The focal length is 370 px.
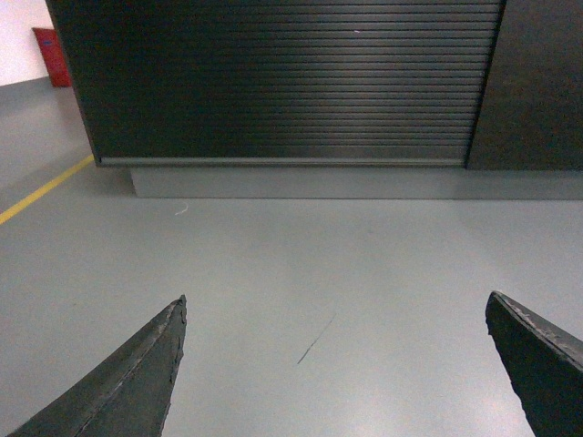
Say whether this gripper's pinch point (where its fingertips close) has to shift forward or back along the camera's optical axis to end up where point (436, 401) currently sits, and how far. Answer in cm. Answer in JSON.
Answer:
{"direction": "forward", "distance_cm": 61.0}

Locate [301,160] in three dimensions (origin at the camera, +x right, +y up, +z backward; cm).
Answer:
(0.9, 23.3, -131.3)

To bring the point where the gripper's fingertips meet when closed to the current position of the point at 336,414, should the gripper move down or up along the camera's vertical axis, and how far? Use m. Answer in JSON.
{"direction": "down", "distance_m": 0.336}

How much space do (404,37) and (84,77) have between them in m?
1.043

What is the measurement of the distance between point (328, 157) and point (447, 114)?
0.419 meters

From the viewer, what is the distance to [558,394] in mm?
73

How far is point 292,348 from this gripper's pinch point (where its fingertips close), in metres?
0.764

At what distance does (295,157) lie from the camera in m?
1.308

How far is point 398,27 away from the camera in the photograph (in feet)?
3.588

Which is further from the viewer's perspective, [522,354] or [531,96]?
[531,96]

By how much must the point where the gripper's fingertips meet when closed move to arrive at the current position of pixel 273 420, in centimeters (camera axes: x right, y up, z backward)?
(-5.7, -34.2, -57.9)

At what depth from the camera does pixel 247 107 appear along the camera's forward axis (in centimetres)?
122.9

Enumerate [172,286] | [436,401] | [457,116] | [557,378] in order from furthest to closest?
1. [457,116]
2. [172,286]
3. [436,401]
4. [557,378]

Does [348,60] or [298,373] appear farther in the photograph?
[348,60]

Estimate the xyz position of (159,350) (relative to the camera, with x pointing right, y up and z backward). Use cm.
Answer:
(-3.2, -2.8, -8.3)

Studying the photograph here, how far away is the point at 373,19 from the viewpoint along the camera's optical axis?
1.085 meters

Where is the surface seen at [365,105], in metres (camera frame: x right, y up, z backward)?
(0.219, 0.399, -1.208)

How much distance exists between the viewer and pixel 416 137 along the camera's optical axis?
4.109 feet

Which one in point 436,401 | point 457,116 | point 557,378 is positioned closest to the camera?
point 557,378

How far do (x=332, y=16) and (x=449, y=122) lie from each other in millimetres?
509

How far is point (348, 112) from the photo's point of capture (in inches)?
48.11

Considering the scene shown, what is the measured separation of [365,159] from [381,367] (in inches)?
29.56

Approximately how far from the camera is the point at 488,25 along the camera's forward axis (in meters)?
1.080

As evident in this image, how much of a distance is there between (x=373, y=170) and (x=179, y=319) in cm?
133.4

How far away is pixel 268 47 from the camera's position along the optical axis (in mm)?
1136

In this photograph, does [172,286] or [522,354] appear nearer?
[522,354]

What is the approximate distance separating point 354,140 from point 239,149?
1.342ft
